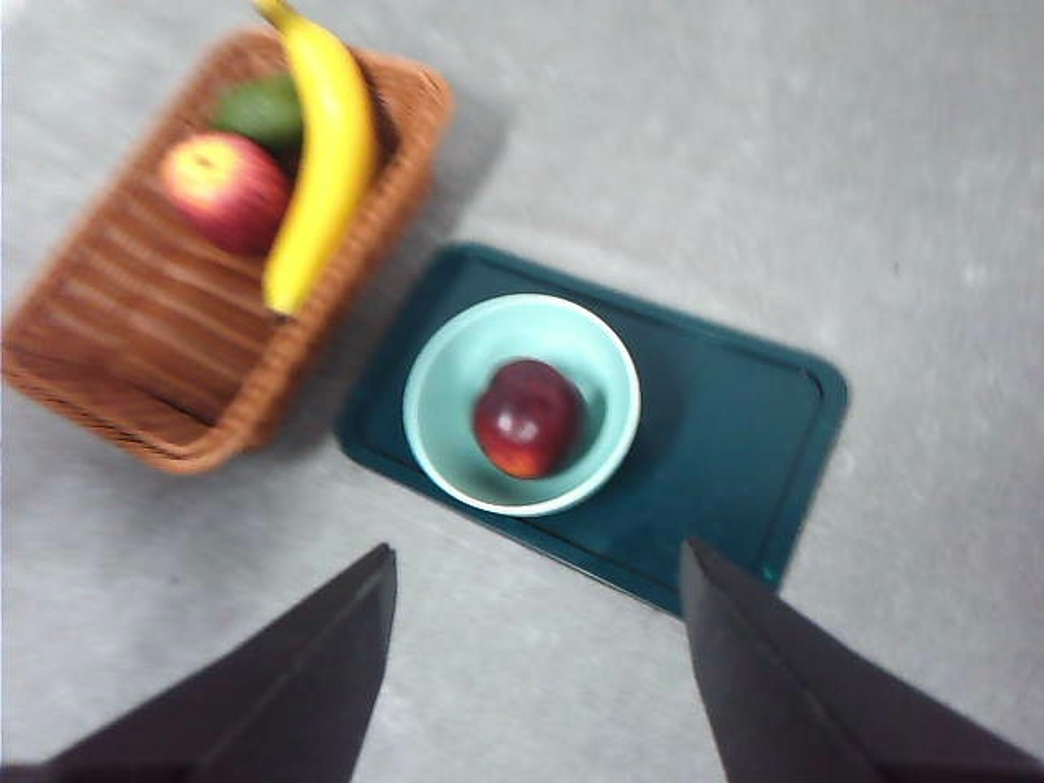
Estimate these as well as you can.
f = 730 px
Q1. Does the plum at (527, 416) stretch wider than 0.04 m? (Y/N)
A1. Y

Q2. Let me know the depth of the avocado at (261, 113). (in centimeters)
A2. I'd estimate 48.7 cm.

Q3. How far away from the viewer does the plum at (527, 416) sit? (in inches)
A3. Around 14.6 in.

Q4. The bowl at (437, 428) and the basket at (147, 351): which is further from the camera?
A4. The basket sits farther back.

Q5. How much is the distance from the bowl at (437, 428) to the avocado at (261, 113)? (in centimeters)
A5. Straight line: 25.7 cm.

